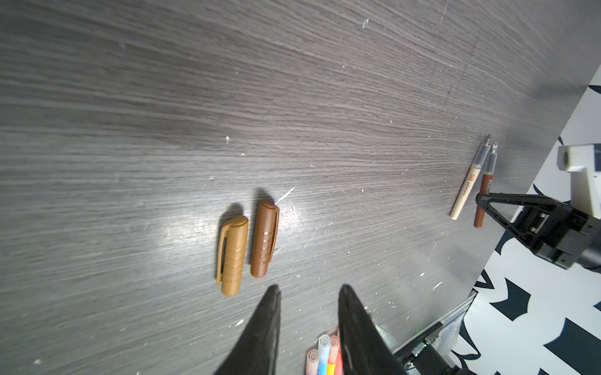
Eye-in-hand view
How should I move, left or right, to get my gripper in line with the short tan plastic cap seen at (x=232, y=257)?

left

Compute the distance along the gripper's forward axis from the finger tips to the short brown plastic cap seen at (x=263, y=239).

around 2.1 inches

Should the TCP slide left or right to align with the short brown plastic cap seen at (x=263, y=239)?

left

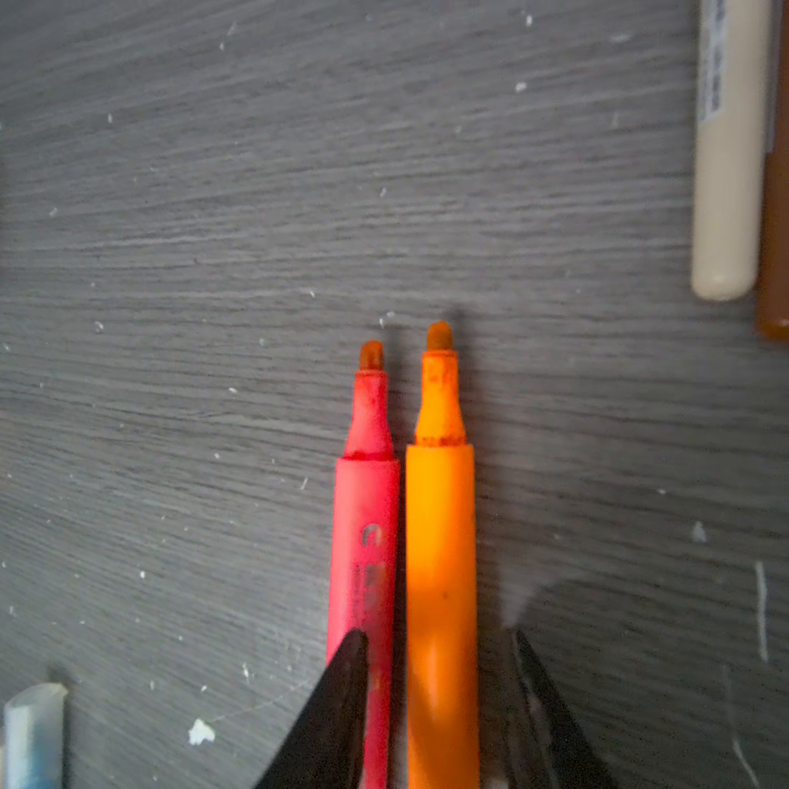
How should I move, left or right, to get my gripper in line with the pink-red pen seen at (x=366, y=548)?

left

Compute the distance along the gripper's forward axis from the finger tips to the pink-red pen seen at (x=366, y=548).

around 0.4 inches

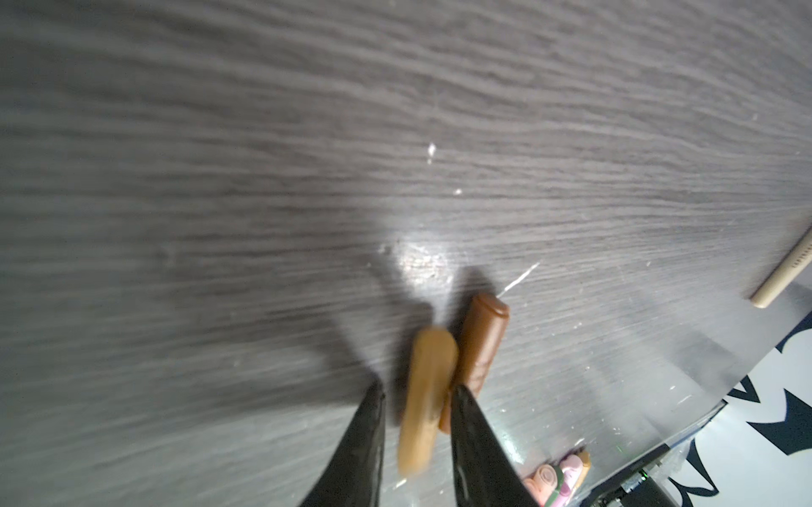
How should I move, left or right, to get my gripper in line with the brown cap seen at (x=480, y=346)?

right

